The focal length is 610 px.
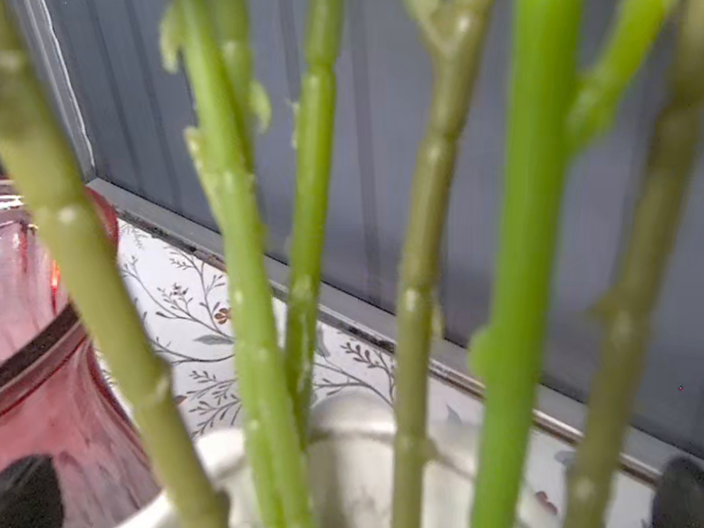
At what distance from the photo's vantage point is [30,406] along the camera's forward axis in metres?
0.168

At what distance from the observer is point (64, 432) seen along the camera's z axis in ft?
0.610

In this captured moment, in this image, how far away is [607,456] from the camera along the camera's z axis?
0.069 metres

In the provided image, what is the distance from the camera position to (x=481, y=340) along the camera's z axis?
0.058 meters

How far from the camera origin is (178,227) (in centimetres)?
55.3

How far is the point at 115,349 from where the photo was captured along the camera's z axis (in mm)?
61

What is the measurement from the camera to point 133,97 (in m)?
0.539

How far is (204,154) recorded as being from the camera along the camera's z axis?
6.8cm
